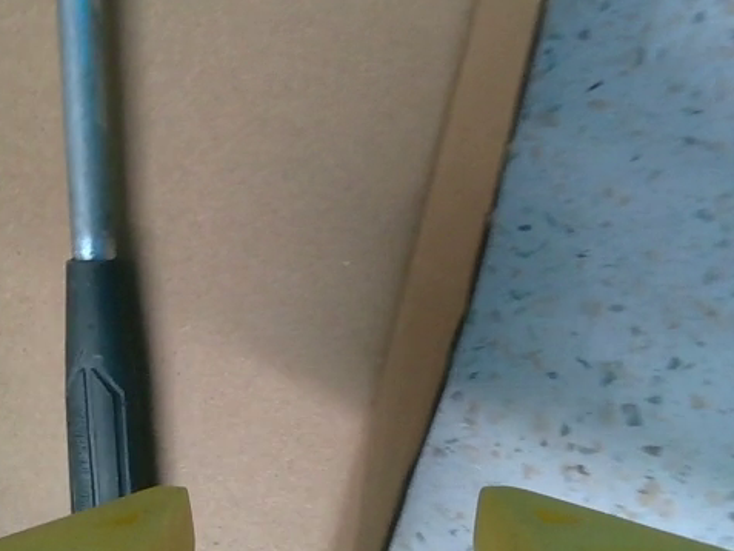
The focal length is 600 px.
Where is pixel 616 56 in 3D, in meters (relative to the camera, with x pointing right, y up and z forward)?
(0.047, 0.042, 0.119)

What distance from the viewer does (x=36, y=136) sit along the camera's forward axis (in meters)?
0.15

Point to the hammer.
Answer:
[91, 225]

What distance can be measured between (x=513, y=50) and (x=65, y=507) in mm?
151

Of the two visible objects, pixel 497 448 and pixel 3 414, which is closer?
pixel 497 448

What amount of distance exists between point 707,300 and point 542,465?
44mm

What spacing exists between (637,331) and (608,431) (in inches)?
0.81

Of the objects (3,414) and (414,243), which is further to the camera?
(3,414)

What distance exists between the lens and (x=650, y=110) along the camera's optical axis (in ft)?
0.39

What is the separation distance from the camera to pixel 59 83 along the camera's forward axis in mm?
144

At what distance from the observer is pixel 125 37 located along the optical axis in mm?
140

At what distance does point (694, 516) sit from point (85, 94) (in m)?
0.15

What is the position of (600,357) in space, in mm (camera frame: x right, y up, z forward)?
(46, -16, 121)

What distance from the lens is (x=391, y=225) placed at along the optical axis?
12.8 cm

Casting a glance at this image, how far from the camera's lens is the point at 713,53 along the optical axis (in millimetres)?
115

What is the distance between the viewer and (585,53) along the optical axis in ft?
0.39

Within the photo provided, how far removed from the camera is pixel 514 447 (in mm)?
124
